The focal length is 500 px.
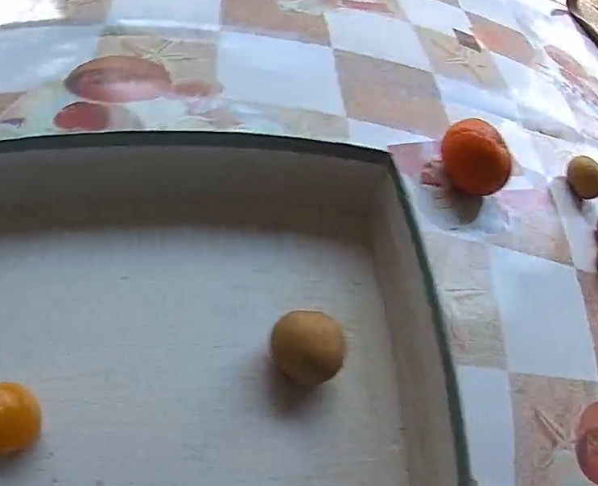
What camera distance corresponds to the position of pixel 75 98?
8.75 inches

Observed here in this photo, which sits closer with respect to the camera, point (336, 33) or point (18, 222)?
point (18, 222)

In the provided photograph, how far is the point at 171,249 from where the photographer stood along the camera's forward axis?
18.4 centimetres

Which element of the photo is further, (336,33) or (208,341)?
(336,33)

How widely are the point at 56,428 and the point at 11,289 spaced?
2.23 inches

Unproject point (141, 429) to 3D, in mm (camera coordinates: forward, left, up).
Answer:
(144, 49, -59)

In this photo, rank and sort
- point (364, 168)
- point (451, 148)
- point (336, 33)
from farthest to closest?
point (336, 33)
point (451, 148)
point (364, 168)

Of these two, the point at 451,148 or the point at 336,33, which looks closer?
the point at 451,148

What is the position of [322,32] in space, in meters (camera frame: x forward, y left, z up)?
(0.297, -0.021, 0.134)

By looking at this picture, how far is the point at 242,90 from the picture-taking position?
248 millimetres

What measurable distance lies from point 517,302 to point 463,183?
2.42 inches

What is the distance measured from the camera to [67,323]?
15.7 centimetres

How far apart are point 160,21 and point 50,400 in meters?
0.228

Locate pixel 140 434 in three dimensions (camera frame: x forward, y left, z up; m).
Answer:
(0.143, 0.050, -0.060)

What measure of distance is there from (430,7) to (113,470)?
0.389m

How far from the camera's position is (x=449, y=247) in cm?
22.6

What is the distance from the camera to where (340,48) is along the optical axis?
0.292 meters

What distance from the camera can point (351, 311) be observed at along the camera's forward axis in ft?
0.623

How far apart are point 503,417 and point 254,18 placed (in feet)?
0.842

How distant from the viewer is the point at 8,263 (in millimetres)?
164

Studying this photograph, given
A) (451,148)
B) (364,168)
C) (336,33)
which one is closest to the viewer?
(364,168)

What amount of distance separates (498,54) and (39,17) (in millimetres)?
323

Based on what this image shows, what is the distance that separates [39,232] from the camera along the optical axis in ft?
0.570
